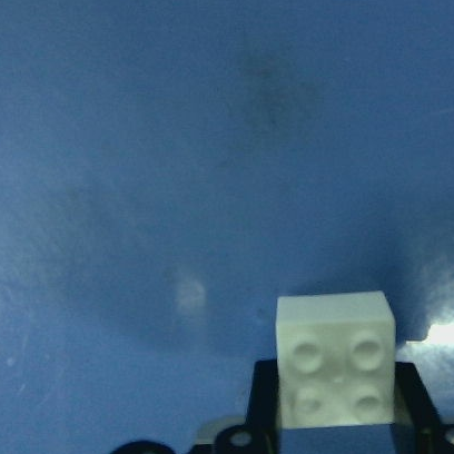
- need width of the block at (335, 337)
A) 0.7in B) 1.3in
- B
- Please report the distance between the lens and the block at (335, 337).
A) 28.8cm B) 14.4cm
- B
